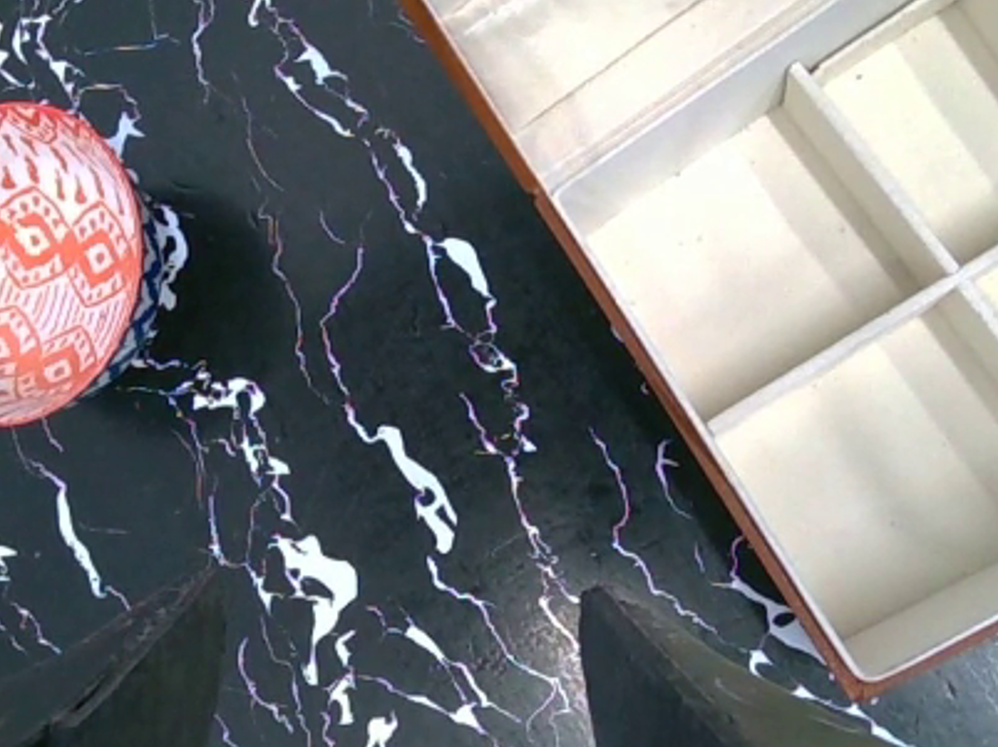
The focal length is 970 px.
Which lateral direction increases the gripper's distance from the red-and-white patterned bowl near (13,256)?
right
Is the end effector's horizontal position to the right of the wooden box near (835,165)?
no
